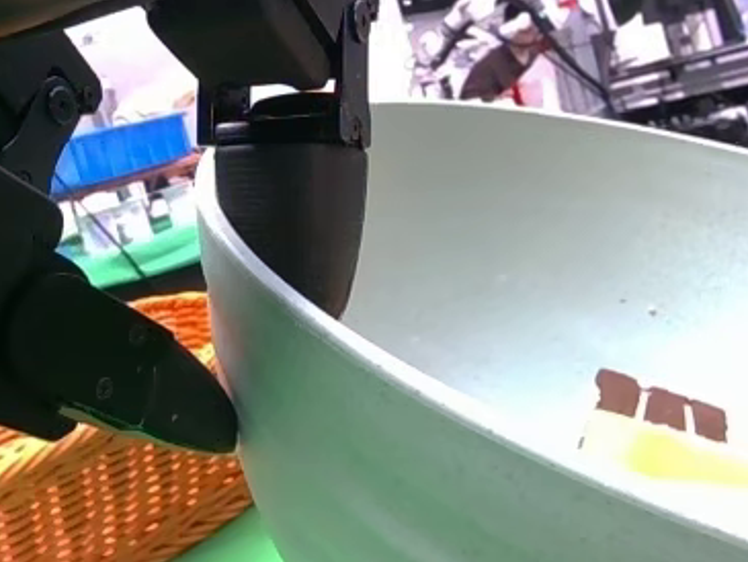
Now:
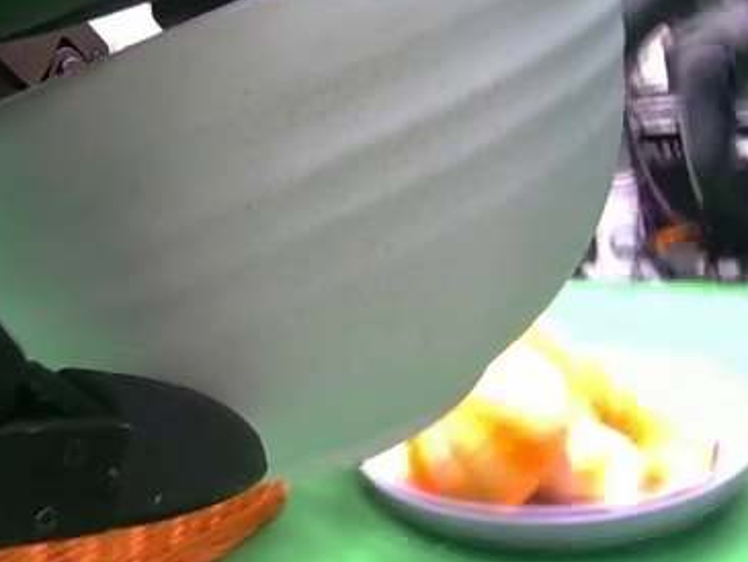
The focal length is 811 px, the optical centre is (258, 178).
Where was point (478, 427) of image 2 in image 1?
hidden
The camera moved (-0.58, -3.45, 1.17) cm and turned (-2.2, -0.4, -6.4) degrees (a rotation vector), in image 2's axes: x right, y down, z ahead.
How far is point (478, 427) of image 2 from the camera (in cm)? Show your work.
Match in image 1: hidden, so can't triangulate
Depth ≈ 38.7 cm
